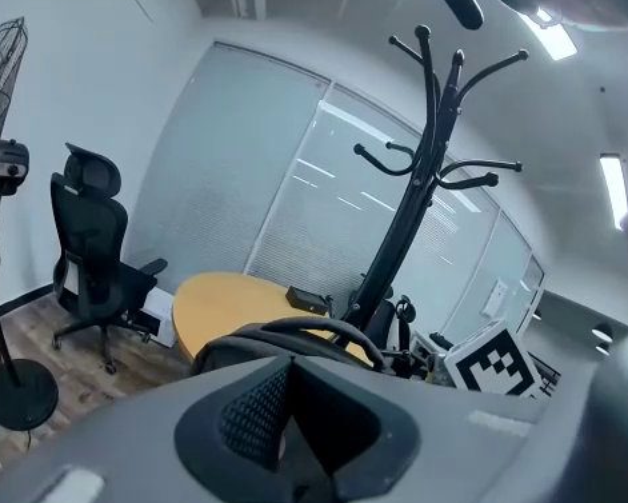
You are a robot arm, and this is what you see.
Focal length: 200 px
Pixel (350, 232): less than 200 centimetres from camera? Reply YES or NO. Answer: YES
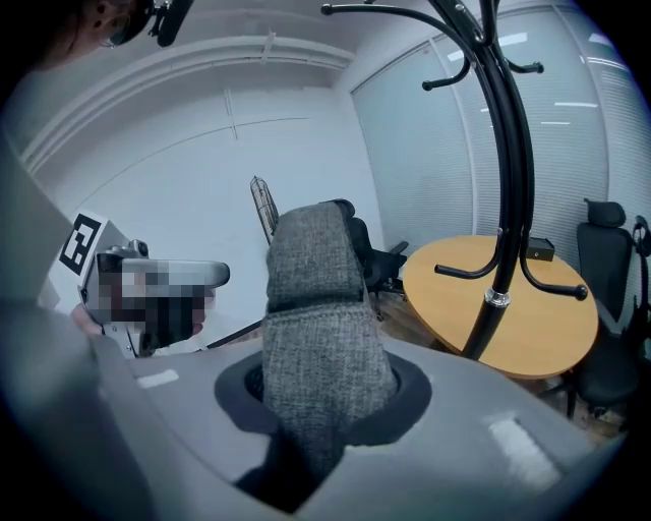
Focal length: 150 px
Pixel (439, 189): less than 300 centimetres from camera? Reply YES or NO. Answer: YES
